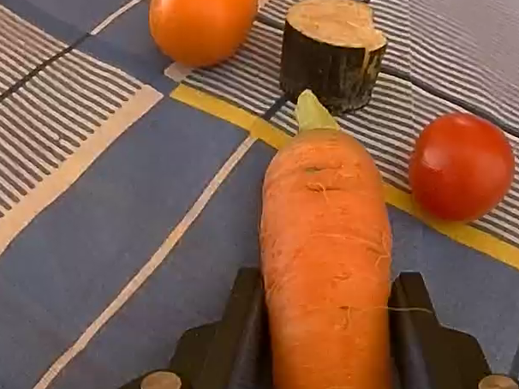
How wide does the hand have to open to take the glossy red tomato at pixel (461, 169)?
27mm.

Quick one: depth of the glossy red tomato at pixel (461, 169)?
132mm.

